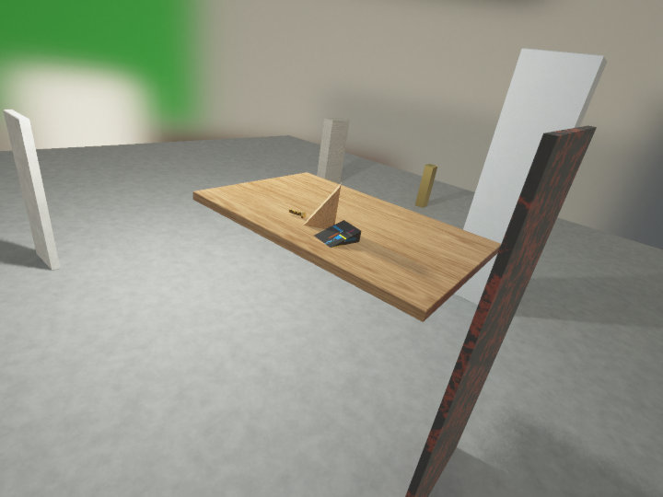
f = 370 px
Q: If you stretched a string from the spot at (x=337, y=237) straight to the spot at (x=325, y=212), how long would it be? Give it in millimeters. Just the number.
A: 95
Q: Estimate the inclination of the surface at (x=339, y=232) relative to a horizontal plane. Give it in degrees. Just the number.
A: 19
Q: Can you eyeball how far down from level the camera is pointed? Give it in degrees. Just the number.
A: 26
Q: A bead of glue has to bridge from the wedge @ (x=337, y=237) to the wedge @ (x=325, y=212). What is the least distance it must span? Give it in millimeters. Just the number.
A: 9
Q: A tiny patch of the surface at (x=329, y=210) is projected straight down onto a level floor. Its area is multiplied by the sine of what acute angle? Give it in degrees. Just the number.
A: 0
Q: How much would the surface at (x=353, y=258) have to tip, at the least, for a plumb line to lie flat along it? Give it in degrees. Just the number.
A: 90
